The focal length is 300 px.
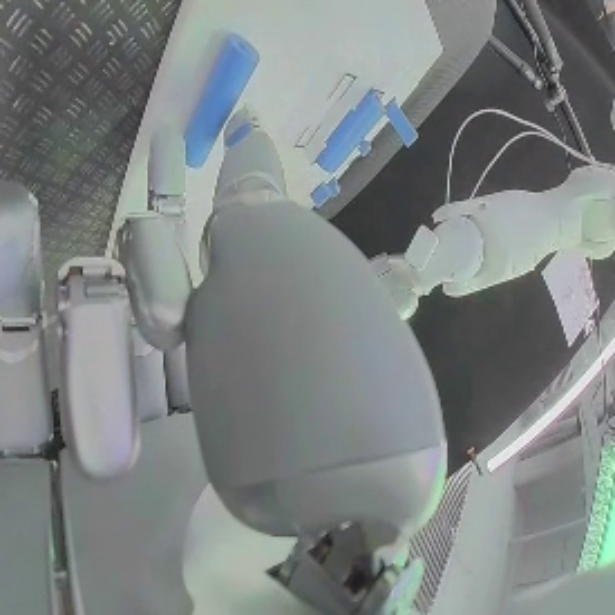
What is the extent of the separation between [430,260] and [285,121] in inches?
13.06

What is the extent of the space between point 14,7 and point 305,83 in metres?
0.155

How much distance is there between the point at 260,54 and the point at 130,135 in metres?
0.066

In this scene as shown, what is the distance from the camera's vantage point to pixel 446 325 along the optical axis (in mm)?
1137

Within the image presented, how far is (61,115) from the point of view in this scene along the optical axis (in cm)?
6.9

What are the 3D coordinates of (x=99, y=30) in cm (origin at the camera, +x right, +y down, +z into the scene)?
(-5.9, -6.6, 5.7)

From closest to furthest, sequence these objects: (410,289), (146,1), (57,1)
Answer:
(57,1) < (146,1) < (410,289)

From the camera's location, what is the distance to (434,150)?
2.602ft

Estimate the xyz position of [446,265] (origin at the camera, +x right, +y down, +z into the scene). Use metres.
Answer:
(0.206, -0.042, 0.435)

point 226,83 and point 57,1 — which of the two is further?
point 226,83

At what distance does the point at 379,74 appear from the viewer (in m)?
0.235

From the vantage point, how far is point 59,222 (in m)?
0.107

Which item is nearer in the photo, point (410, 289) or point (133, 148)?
point (133, 148)

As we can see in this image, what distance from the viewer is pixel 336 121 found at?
0.206 metres

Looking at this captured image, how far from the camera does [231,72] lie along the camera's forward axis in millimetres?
92

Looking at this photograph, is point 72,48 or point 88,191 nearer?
point 72,48

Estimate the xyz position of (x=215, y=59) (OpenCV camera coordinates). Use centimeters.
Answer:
(-3.2, -7.7, 9.6)

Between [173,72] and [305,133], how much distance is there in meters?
0.121

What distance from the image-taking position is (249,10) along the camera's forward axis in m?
0.088

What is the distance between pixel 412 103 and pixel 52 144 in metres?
0.513

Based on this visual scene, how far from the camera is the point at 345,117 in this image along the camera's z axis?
20.6cm

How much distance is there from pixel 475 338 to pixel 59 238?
1265 millimetres

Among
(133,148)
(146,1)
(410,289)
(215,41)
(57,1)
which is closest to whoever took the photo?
(57,1)
